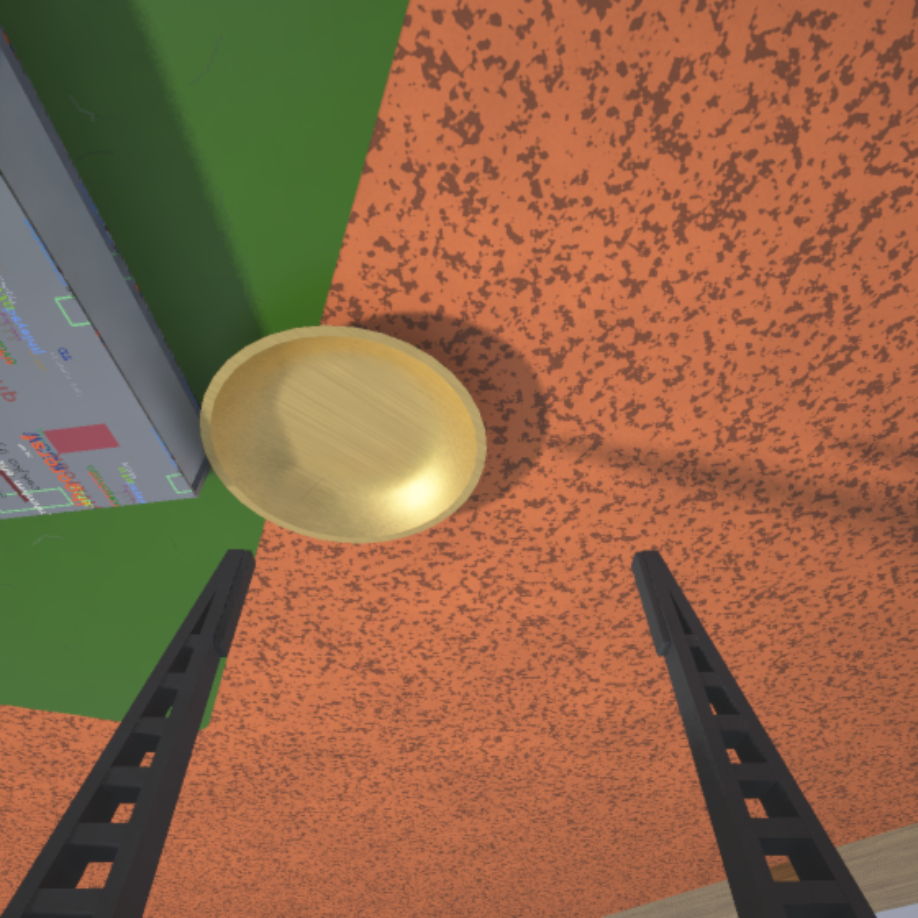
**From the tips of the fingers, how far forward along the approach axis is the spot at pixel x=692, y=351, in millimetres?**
about 68 millimetres

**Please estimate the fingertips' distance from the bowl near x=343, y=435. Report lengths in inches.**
about 2.9 inches

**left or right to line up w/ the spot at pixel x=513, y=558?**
right

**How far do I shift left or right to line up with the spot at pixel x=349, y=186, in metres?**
0.023 metres to the left

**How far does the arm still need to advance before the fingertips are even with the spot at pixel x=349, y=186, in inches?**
about 2.6 inches

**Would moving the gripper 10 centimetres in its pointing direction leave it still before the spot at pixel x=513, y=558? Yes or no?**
no

